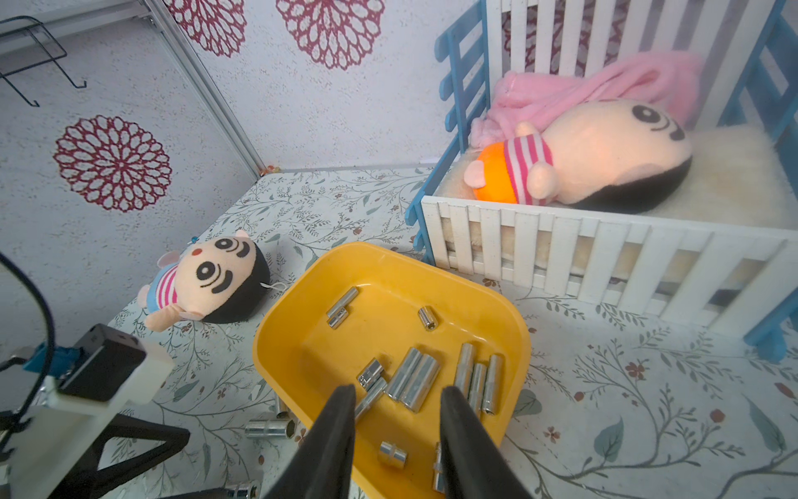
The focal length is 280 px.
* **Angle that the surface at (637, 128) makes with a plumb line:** 63 degrees
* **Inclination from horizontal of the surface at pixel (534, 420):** 0 degrees
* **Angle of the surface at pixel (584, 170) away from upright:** 18 degrees
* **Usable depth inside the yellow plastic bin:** 6 cm
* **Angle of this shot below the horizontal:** 43 degrees
